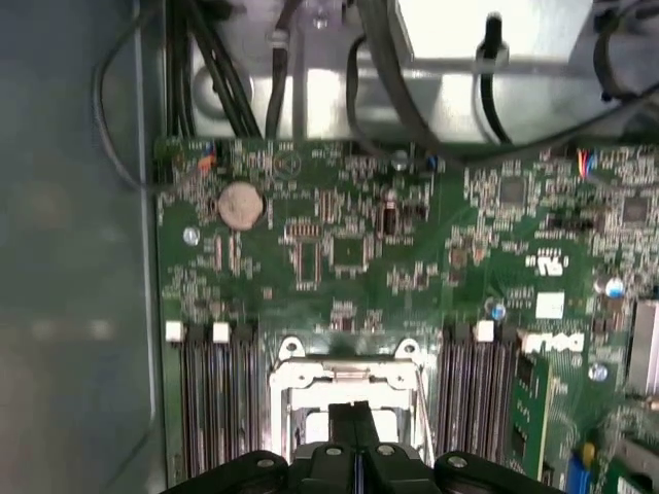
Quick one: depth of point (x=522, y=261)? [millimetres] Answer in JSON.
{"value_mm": 190}
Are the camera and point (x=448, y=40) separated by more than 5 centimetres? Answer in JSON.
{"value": true}
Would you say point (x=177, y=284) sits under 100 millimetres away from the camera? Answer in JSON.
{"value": false}
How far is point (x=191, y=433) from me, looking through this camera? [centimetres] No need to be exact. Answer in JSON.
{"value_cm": 20}
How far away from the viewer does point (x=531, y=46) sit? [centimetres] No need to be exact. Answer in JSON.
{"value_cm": 10}
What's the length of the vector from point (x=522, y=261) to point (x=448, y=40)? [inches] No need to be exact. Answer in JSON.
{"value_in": 5}
